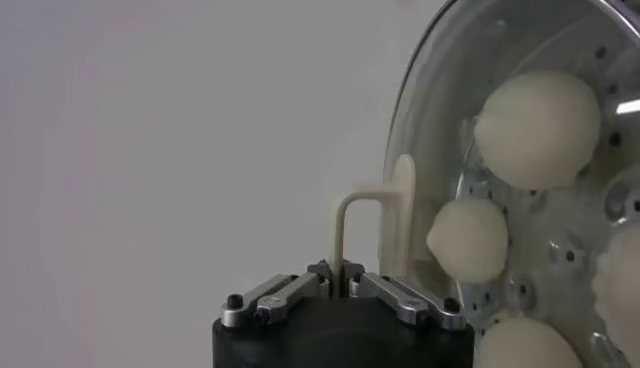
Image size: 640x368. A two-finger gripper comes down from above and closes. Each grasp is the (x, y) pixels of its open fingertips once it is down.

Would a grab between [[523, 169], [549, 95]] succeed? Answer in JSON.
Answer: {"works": false, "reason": "too_narrow"}

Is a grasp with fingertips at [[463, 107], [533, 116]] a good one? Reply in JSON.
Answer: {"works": false, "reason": "finger_hits_object"}

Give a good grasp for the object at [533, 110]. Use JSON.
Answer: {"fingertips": [[512, 194], [563, 63]]}

